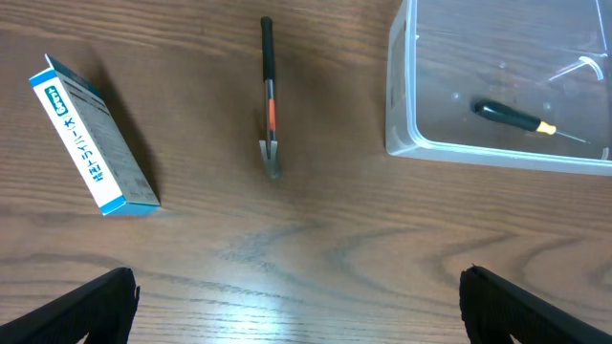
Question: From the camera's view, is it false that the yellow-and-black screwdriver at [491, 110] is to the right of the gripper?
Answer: no

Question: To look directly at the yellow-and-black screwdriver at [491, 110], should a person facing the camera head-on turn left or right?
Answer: left

